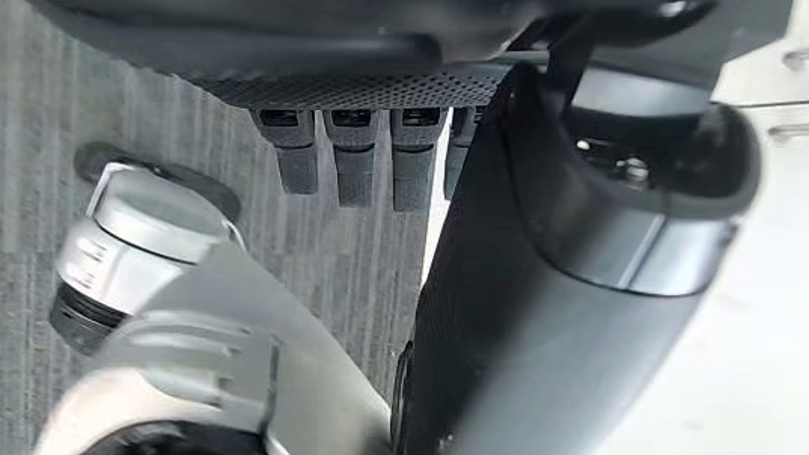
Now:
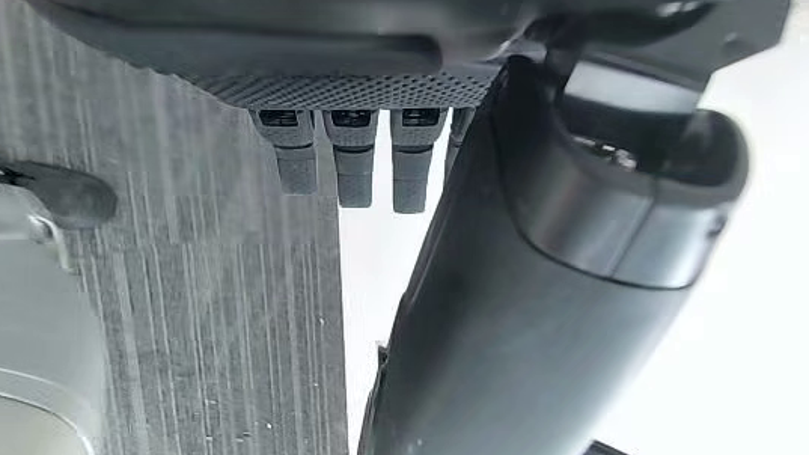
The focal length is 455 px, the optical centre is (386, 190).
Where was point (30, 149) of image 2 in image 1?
[181, 154]
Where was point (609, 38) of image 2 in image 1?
on the gripper
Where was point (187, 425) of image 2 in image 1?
hidden
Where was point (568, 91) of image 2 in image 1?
on the gripper
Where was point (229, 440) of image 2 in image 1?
hidden
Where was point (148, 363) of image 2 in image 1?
hidden
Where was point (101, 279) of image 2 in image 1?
hidden
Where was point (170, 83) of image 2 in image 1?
hidden
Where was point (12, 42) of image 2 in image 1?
hidden
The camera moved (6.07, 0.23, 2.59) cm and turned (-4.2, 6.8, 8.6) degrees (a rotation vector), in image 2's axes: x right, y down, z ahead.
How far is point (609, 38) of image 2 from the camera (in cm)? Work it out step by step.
Same point in image 1: it moves with the camera, so can't triangulate
Depth ≈ 5.8 cm
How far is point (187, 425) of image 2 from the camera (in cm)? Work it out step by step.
Same point in image 1: hidden, so can't triangulate
Depth ≈ 62.5 cm
